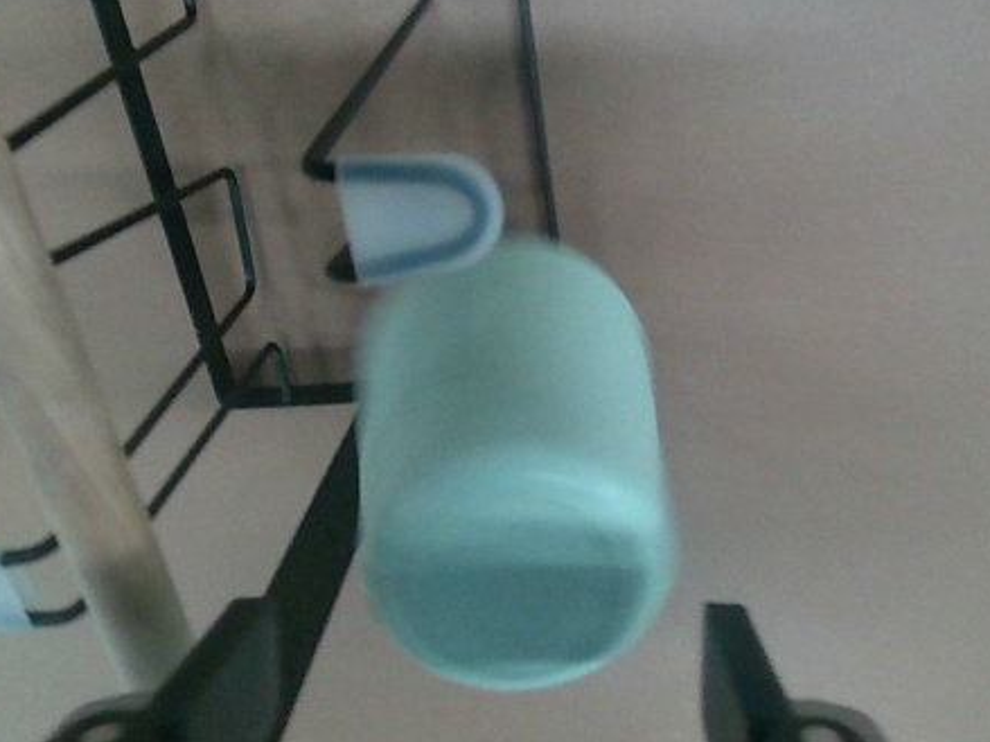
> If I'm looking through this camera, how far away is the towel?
I can't spot any towel.
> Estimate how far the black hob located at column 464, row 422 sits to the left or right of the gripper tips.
I don't see the black hob anywhere in the frame.
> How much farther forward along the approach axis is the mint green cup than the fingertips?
0.7 cm
